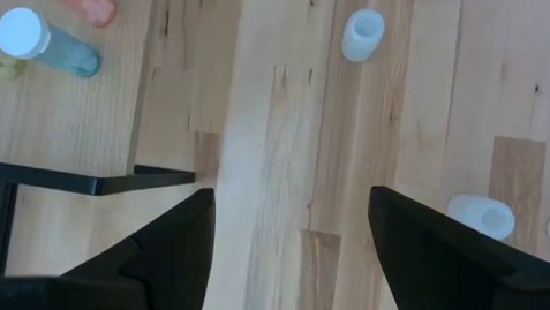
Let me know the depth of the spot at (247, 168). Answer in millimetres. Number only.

387

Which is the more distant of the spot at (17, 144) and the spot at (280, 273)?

spot at (280, 273)

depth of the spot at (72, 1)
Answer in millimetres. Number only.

214

